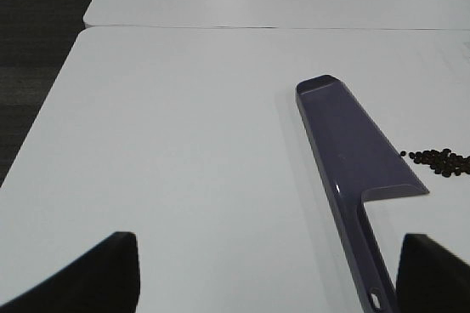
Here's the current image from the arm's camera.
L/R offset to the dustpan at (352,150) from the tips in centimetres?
8.2 centimetres to the right.

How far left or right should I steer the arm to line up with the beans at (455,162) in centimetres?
Roughly 17.7 centimetres to the right for the beans at (455,162).

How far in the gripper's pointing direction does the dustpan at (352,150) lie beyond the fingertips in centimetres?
Approx. 27.0 centimetres.

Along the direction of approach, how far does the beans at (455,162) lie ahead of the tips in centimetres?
26.2 centimetres.

